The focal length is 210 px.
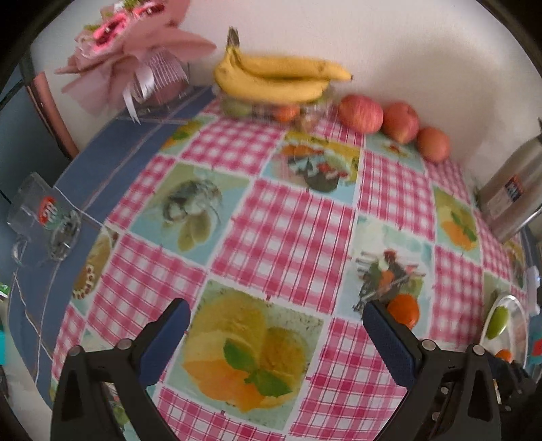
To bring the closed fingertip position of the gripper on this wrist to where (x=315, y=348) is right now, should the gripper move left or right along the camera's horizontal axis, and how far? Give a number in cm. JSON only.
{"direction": "right", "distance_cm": 3.7}

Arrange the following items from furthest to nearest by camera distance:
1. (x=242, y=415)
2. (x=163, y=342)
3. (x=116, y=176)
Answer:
(x=116, y=176)
(x=242, y=415)
(x=163, y=342)

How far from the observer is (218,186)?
0.237 meters

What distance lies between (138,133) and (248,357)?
406 millimetres

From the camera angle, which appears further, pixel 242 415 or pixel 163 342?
pixel 242 415

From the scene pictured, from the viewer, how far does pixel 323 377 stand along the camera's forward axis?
0.152m

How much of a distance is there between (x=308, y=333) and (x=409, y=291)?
0.401 feet

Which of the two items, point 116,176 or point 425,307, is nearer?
point 425,307

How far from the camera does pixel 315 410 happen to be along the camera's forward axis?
0.137 metres

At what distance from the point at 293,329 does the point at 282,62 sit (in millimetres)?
354

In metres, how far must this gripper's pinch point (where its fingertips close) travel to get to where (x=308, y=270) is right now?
0.074

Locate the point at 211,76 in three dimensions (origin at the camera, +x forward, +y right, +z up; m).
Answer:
(0.355, -0.145, 0.371)

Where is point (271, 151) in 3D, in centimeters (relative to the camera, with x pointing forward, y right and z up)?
(26.3, -0.4, 11.6)

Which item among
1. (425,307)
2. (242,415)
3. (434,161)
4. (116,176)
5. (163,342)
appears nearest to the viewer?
(163,342)

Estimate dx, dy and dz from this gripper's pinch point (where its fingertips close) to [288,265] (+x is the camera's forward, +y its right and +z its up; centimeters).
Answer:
(6.8, 1.3, 0.9)

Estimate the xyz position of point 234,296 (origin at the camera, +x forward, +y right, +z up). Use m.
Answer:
(0.182, -0.037, -0.053)

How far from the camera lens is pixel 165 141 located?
10.88 inches

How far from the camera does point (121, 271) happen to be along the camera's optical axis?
18.4 cm

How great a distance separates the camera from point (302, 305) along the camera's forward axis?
0.597 feet

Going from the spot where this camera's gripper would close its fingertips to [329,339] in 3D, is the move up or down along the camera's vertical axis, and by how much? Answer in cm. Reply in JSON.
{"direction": "down", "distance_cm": 5.6}

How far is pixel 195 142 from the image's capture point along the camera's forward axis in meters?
0.271

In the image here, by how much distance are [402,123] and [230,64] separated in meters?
0.298

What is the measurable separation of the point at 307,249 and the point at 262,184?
9.3 cm

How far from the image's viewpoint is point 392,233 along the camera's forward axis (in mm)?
218

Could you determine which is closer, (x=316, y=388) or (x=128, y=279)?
(x=316, y=388)

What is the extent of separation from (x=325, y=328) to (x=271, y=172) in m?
0.185

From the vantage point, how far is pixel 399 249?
21.0 cm
